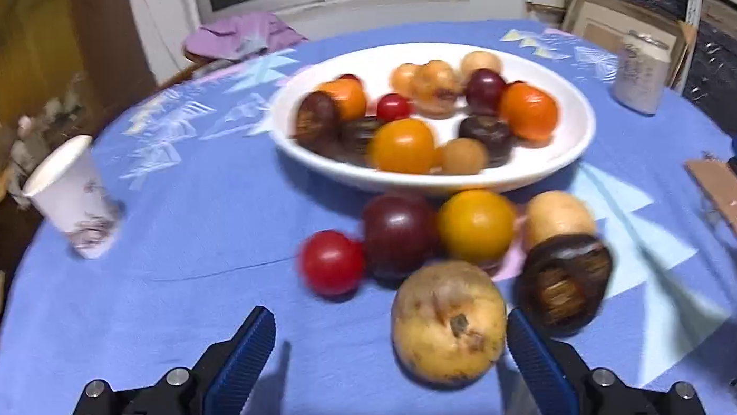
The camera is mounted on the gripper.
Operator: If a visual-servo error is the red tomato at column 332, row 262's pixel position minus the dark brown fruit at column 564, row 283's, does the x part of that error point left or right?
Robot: left
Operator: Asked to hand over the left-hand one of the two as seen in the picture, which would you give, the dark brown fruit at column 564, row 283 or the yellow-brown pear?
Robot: the yellow-brown pear
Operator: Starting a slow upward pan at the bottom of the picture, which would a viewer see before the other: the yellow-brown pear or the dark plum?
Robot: the yellow-brown pear
